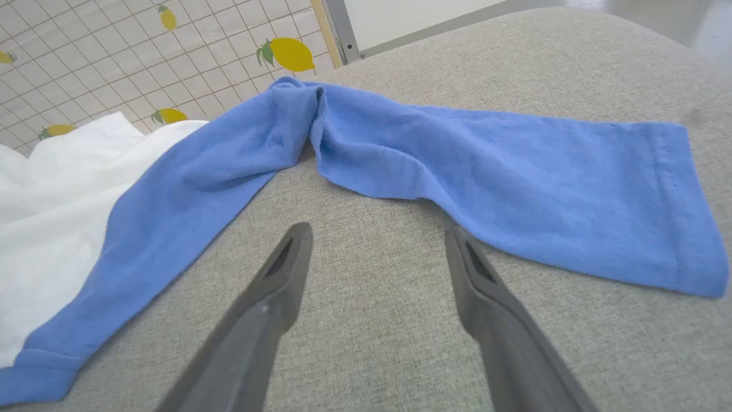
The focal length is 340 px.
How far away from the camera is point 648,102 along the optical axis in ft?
0.686

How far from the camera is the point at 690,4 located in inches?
32.20

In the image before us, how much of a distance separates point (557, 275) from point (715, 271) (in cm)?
6.2

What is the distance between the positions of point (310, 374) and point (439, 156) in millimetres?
128

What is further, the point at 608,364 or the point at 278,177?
the point at 278,177

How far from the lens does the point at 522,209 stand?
167 mm

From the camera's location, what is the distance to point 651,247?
0.144m

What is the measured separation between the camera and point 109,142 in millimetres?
258

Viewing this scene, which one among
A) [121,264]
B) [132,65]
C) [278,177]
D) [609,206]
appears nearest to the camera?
[609,206]

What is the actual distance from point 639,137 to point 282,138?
21.4 cm

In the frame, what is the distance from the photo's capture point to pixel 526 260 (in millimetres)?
155

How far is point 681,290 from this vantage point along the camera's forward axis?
133 millimetres

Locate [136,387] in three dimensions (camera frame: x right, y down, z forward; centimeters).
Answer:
(-10.4, 8.2, 14.9)

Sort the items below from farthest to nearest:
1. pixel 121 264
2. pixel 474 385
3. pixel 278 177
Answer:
pixel 278 177
pixel 121 264
pixel 474 385

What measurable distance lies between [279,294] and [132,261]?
154 millimetres

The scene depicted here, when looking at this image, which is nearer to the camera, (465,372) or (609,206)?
(465,372)

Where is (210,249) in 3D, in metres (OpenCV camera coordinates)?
(-0.090, 0.026, 0.195)

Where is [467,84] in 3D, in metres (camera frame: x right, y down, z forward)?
(0.078, -0.093, 0.257)

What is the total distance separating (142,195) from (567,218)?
22.9 cm

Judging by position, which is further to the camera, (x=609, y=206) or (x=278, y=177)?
(x=278, y=177)

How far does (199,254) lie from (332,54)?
692mm

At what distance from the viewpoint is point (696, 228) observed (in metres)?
0.145

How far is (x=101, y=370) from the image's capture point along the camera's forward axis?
0.524ft
